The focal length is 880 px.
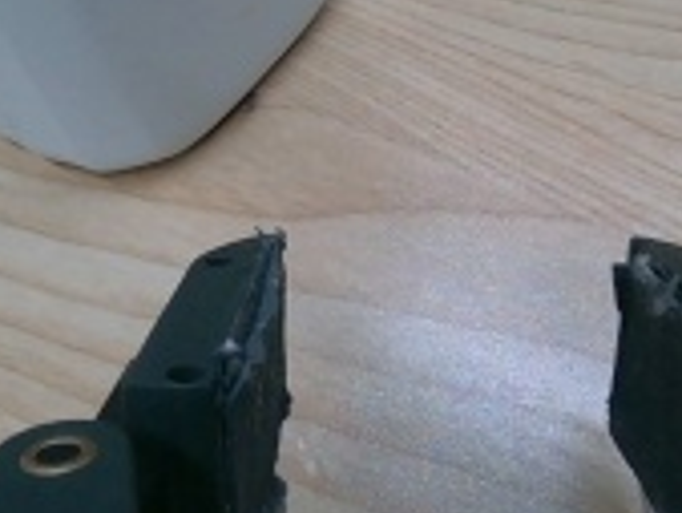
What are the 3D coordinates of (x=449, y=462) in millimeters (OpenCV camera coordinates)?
(15, 28, 117)

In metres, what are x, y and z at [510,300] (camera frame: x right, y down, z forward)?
(0.025, 0.007, 0.129)

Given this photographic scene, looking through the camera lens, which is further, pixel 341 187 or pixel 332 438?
pixel 341 187

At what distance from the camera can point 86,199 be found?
151 mm

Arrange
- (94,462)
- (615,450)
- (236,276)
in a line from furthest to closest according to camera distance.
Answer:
1. (615,450)
2. (236,276)
3. (94,462)

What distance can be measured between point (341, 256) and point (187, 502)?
0.220 ft

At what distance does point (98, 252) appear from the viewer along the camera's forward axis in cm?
14.5

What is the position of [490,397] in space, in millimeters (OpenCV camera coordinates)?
(21, 20, 121)

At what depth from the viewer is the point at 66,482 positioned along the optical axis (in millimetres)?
67

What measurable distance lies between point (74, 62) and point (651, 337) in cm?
8.6

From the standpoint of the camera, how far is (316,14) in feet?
0.551

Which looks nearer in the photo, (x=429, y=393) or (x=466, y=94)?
(x=429, y=393)

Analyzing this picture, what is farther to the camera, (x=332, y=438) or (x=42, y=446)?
(x=332, y=438)

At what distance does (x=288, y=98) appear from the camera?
15.8 centimetres

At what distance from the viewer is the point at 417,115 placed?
5.96 inches

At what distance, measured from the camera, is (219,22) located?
139 mm

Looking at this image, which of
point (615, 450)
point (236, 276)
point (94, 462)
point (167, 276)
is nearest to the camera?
point (94, 462)

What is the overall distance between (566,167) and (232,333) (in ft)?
0.256

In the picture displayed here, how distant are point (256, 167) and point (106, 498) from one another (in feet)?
0.299

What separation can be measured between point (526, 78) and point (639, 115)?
0.020 m

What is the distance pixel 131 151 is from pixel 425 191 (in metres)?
0.048

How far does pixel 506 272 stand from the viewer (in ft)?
0.433

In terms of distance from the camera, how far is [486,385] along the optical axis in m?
0.123
